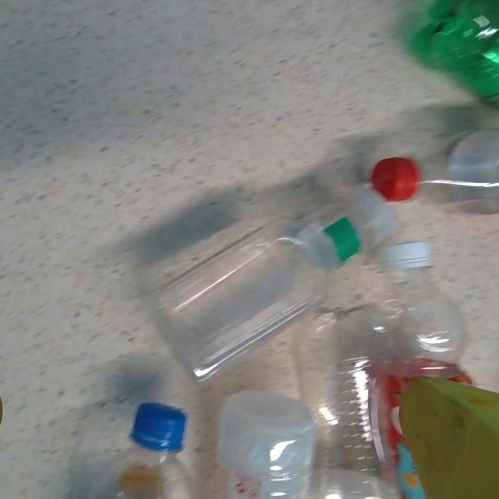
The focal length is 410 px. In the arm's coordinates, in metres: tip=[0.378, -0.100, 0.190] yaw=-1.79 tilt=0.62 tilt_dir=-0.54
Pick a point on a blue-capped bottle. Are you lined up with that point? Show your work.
Blue-capped bottle: at (150, 472)
Going straight down, the gripper lands at: (140, 331)
Gap right in the image ≈ 0.008 m
Gap up in the image ≈ -0.089 m
Image right, in the arm's axes = (cos(yaw), sin(yaw)) = (cos(-1.79), sin(-1.79)) = (-0.217, -0.976)
Image up, in the arm's axes = (-sin(yaw), cos(yaw)) = (0.976, -0.217)
Move = gap right · image right + gap up · image up = 0.008 · (-0.217, -0.976) + (-0.089) · (0.976, -0.217) = (-0.089, 0.012) m
New position = tip + move = (0.378, -0.100) + (-0.089, 0.012) = (0.289, -0.088) m
Length of the move = √((-0.089)² + 0.012²) = 0.090 m
Lined up (within 0.02 m)? 0.090 ≥ 0.02, so no
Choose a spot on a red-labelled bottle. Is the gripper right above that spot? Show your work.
Red-labelled bottle: at (478, 176)
Going straight down, the gripper lands at: (140, 331)
Gap right in the image ≈ 0.222 m
Gap up in the image ≈ 0.105 m
Image right, in the arm's axes = (cos(yaw), sin(yaw)) = (cos(-1.79), sin(-1.79)) = (-0.217, -0.976)
Image up, in the arm's axes = (-sin(yaw), cos(yaw)) = (0.976, -0.217)
Move = gap right · image right + gap up · image up = 0.222 · (-0.217, -0.976) + 0.105 · (0.976, -0.217) = (0.054, -0.239) m
New position = tip + move = (0.378, -0.100) + (0.054, -0.239) = (0.432, -0.339) m
Length of the move = √(0.054² + (-0.239)²) = 0.245 m
Lined up (within 0.02 m)? 0.245 ≥ 0.02, so no
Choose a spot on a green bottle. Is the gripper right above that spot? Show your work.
Green bottle: at (469, 38)
Going straight down, the gripper lands at: (140, 331)
Gap right in the image ≈ 0.220 m
Gap up in the image ≈ 0.203 m
Image right, in the arm's axes = (cos(yaw), sin(yaw)) = (cos(-1.79), sin(-1.79)) = (-0.217, -0.976)
Image up, in the arm's axes = (-sin(yaw), cos(yaw)) = (0.976, -0.217)
Move = gap right · image right + gap up · image up = 0.220 · (-0.217, -0.976) + 0.203 · (0.976, -0.217) = (0.150, -0.259) m
New position = tip + move = (0.378, -0.100) + (0.150, -0.259) = (0.528, -0.359) m
Length of the move = √(0.150² + (-0.259)²) = 0.299 m
Lined up (within 0.02 m)? 0.299 ≥ 0.02, so no
